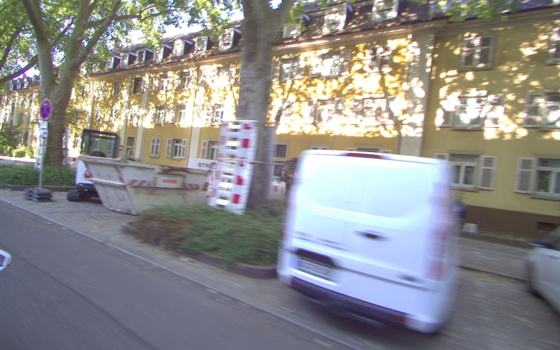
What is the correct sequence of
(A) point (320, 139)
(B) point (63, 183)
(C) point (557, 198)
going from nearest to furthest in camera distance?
(B) point (63, 183) < (C) point (557, 198) < (A) point (320, 139)

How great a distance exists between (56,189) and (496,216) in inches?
747

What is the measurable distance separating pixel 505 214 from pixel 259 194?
1305cm

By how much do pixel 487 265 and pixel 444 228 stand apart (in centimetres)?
562

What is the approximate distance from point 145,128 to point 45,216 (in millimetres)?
22652

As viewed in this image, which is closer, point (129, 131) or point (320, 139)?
point (320, 139)

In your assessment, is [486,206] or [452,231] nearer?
[452,231]

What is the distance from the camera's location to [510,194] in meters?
13.5

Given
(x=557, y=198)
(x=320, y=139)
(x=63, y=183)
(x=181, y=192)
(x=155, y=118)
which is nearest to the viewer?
(x=181, y=192)

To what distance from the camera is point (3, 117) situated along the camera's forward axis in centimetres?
4933

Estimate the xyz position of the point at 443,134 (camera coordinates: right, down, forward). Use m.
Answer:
(8.47, -2.44, 15.03)

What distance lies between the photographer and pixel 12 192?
986cm

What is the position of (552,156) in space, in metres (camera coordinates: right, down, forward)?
(12.04, -1.11, 12.76)

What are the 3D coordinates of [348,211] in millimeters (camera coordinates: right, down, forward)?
(723, 291, 3099)

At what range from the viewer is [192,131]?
2410cm

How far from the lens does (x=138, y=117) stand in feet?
92.5

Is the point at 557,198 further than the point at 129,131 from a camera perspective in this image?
No

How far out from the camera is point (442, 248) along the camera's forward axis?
270 centimetres

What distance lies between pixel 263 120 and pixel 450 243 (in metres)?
4.67

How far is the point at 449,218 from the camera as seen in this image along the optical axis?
2.76 m

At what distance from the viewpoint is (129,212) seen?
8.19 m

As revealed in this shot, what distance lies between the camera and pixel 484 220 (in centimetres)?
1389

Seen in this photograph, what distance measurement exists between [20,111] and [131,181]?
178 feet
